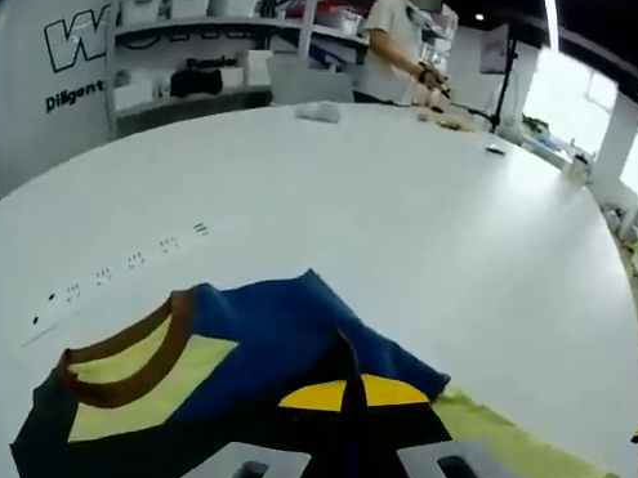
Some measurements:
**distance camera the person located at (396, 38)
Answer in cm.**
108.2

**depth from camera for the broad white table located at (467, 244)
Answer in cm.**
31.6

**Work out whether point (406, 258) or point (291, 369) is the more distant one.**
point (406, 258)

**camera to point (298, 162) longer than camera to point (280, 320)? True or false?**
True

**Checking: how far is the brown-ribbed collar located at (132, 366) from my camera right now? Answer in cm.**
14.8

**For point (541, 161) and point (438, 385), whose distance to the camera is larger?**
point (541, 161)

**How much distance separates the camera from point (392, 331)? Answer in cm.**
20.4

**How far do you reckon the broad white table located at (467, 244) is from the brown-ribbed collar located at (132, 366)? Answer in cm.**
37.9

